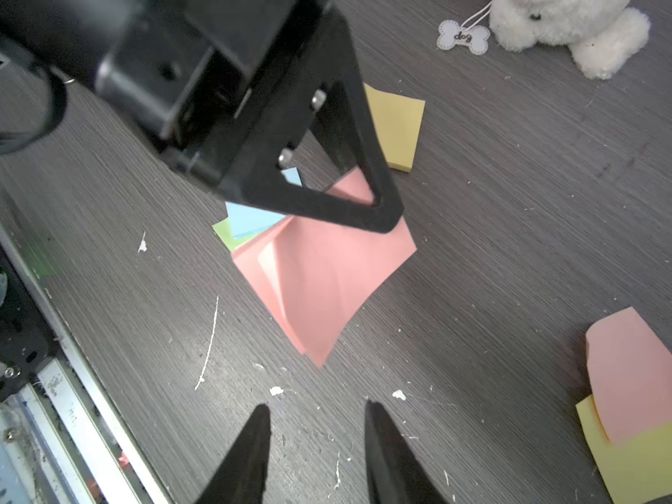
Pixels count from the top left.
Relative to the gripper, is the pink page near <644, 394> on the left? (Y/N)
N.
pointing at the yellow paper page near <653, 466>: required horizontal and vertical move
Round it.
Right 24 centimetres and down 13 centimetres.
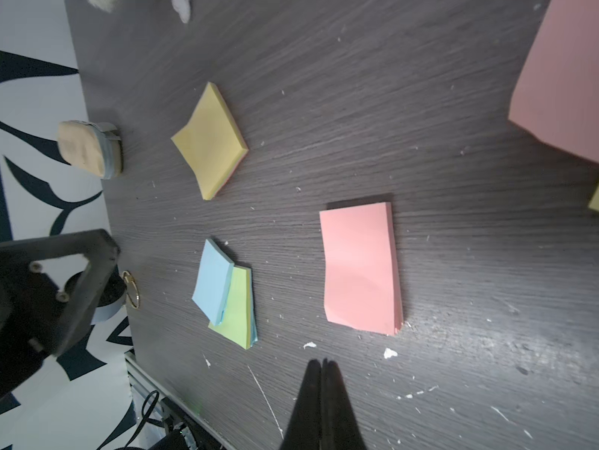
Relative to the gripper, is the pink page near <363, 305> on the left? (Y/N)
N.
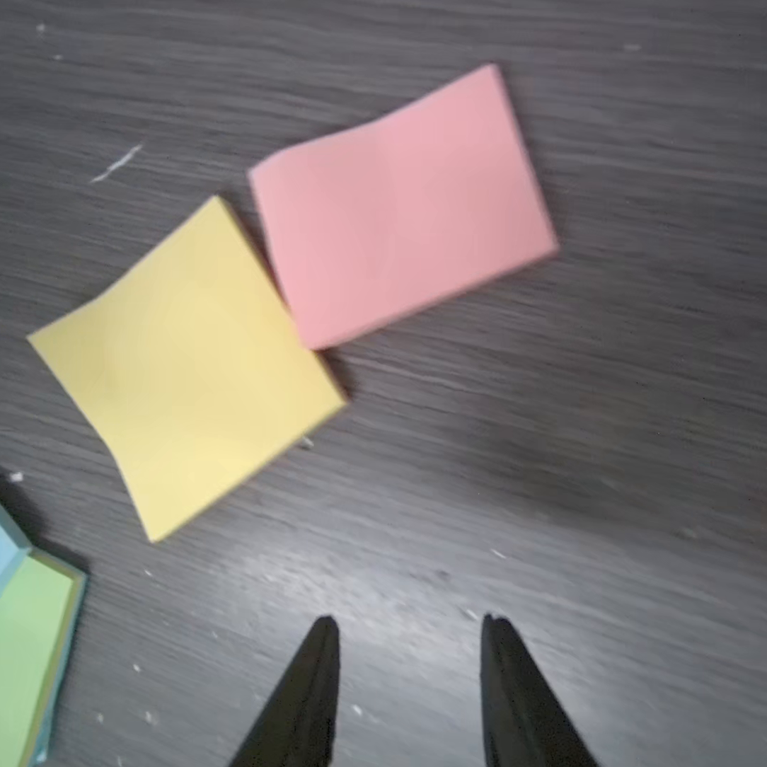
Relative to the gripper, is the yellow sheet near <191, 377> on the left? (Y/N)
Y.
